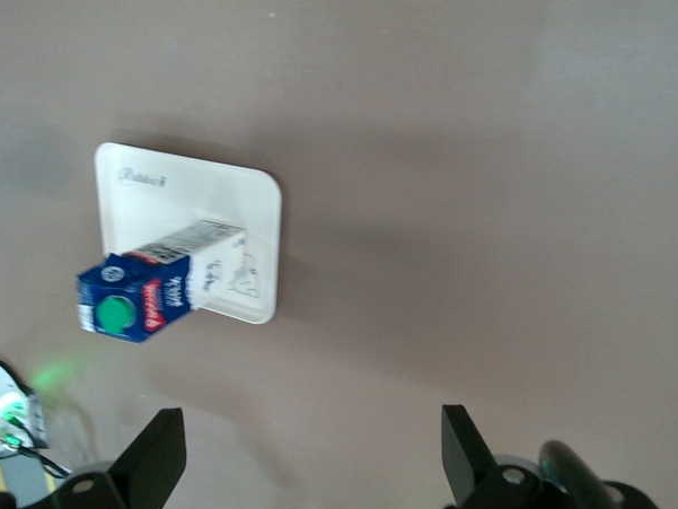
Question: Quick one: depth of the point at (382, 231)? No need to be exact.
Answer: Approx. 20 inches.

Question: the depth at the point at (517, 139)? No need to be exact.
Answer: Approx. 17 inches.

Question: Find the milk and give the pixel.
Answer: (148, 292)

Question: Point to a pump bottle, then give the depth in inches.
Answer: Pump bottle not found.

